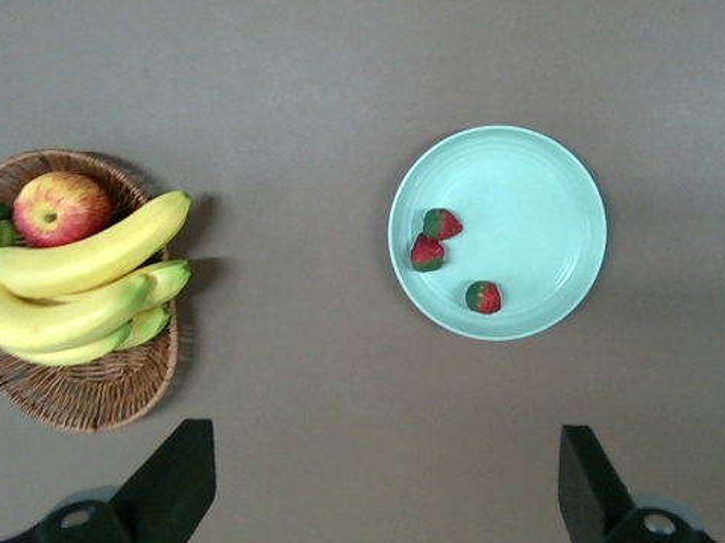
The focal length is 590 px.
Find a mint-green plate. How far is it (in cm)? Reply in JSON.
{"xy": [527, 202], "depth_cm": 55.2}
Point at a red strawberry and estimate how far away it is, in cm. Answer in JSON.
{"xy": [442, 225], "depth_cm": 53.9}
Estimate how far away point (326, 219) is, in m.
0.570
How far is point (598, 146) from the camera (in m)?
0.546
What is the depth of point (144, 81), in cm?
55.7
